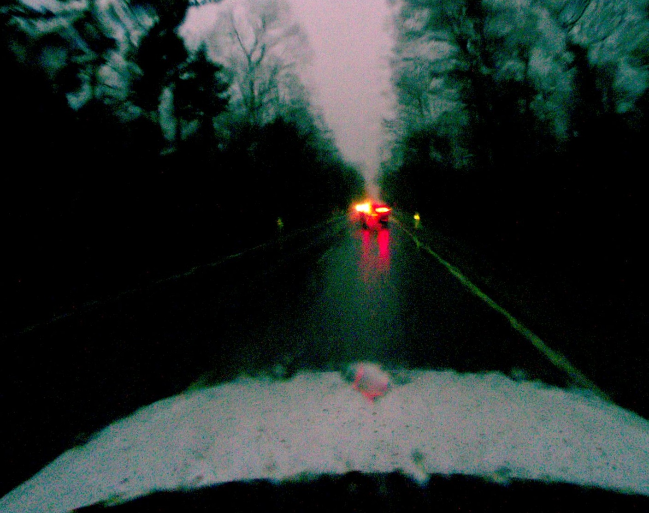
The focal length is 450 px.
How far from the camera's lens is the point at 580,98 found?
17.9 metres

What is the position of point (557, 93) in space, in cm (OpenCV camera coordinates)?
(1002, -686, 1780)

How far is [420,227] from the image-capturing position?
87.0ft

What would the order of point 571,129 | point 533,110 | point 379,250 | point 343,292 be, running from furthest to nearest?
point 379,250
point 533,110
point 571,129
point 343,292

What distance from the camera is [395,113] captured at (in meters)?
34.0

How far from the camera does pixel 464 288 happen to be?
8.08 m

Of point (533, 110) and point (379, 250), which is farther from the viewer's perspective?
point (379, 250)

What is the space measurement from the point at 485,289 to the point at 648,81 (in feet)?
32.5

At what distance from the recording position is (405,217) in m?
26.7

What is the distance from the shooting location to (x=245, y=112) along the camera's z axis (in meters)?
42.6

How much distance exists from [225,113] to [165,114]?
7.99 m

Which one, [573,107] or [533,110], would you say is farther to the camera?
[533,110]

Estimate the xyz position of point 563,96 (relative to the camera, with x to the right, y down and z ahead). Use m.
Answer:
(10.51, -6.88, 18.14)

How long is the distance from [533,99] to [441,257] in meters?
14.9

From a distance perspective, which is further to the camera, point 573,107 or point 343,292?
point 573,107

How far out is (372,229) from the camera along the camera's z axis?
2945 centimetres

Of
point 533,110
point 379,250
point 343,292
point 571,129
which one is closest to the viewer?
point 343,292

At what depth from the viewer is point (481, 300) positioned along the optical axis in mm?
7278

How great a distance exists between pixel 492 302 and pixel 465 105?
30277 millimetres

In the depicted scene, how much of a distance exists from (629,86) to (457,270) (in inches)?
381

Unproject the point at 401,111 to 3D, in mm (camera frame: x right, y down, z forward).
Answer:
(5981, -11169, 33731)

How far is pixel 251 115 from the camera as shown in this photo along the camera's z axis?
42756mm

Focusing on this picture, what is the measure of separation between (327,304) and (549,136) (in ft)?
63.6
